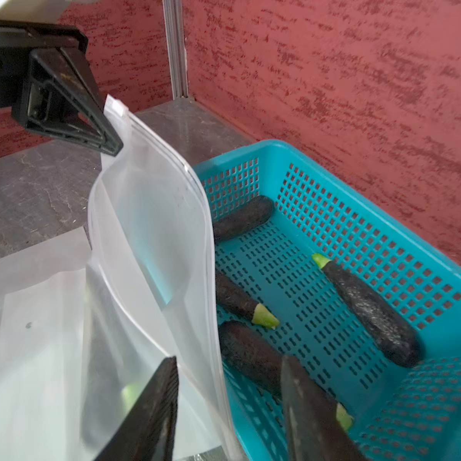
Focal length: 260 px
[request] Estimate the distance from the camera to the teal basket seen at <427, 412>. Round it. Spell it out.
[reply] Eight inches.
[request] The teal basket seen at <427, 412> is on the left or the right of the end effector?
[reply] Right.
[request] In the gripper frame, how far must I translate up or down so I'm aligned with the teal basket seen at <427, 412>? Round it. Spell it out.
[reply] Five inches down.
